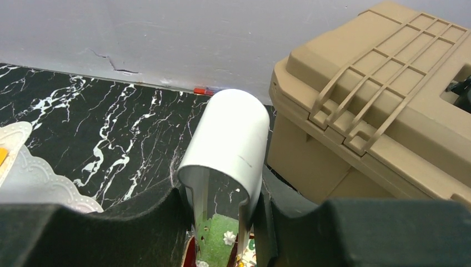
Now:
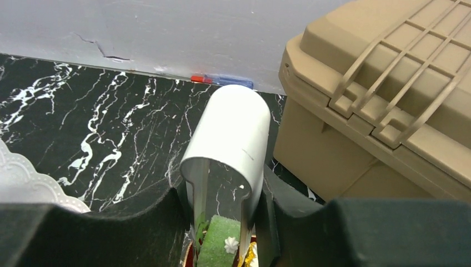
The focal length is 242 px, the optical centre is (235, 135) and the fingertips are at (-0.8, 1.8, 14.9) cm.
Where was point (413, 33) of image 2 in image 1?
[377, 60]
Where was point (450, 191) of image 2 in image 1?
[406, 192]
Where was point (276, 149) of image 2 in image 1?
[269, 157]
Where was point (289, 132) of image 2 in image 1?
[279, 141]
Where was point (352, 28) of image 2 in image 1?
[327, 55]
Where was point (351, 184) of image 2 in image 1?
[334, 188]
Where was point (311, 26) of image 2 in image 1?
[294, 52]
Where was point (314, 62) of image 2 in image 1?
[297, 82]
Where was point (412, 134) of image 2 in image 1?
[373, 143]
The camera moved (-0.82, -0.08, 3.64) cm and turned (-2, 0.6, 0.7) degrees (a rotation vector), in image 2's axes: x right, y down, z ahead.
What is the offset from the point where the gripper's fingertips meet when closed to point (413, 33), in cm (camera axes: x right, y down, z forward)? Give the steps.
Same point in image 1: (377, 60)
Lens distortion: small
Without the rotation = (377, 60) rotated by (2, -0.6, -0.7) degrees = (374, 49)
Parallax in x = 374 − 413 = -39 px
Pixels from centre = 374 − 235 = 139 px
Depth = (focal length × move right − pixels from centre × move ahead) ÷ parallax = (242 × (-0.82) − 139 × 3.64) ÷ (-39) = (-198.44 − 505.96) ÷ (-39) = -704.4 ÷ (-39) = 18.1 cm
Right of the camera ≈ 13.5 cm
Down from the camera ≈ -7.8 cm
Offset = (right, down, depth) − fingertips = (13.5, -7.8, 18.1) − (-0.8, 1.8, 14.9) = (14.3, -9.6, 3.2) cm
Between the fingers? no
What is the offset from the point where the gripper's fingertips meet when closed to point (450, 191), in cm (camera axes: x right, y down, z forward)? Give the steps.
Same point in image 1: (406, 192)
Lens distortion: small
Without the rotation = (406, 192) rotated by (2, -0.6, -0.7) degrees = (402, 181)
Parallax in x = 402 − 450 = -48 px
Pixels from centre = 402 − 235 = 167 px
Depth = (focal length × move right − pixels from centre × move ahead) ÷ parallax = (242 × (-0.82) − 167 × 3.64) ÷ (-48) = (-198.44 − 607.88) ÷ (-48) = -806.32 ÷ (-48) = 16.8 cm
Right of the camera ≈ 15.1 cm
Down from the camera ≈ 3.9 cm
Offset = (right, down, depth) − fingertips = (15.1, 3.9, 16.8) − (-0.8, 1.8, 14.9) = (15.9, 2.1, 1.9) cm
Between the fingers? no
